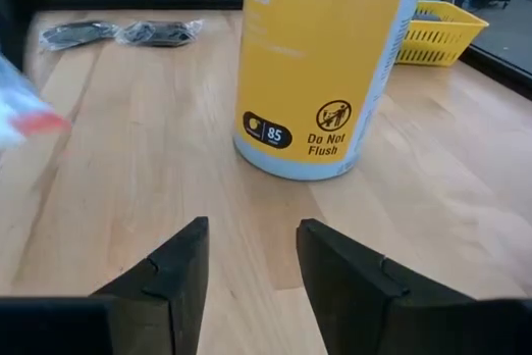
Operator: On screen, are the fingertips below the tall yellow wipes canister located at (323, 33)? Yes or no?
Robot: Yes.
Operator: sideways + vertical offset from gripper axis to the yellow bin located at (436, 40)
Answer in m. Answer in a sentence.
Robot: You'd move 0.260 metres to the right and 0.067 metres up.
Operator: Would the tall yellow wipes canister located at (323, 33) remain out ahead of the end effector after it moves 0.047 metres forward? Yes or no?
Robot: yes
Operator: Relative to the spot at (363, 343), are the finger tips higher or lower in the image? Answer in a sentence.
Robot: The finger tips are higher in the image.
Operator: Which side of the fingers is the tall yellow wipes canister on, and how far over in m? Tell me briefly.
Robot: Looks like 0.047 metres to the right.
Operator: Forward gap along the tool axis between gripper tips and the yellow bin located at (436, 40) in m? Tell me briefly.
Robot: Around 0.347 metres to go.
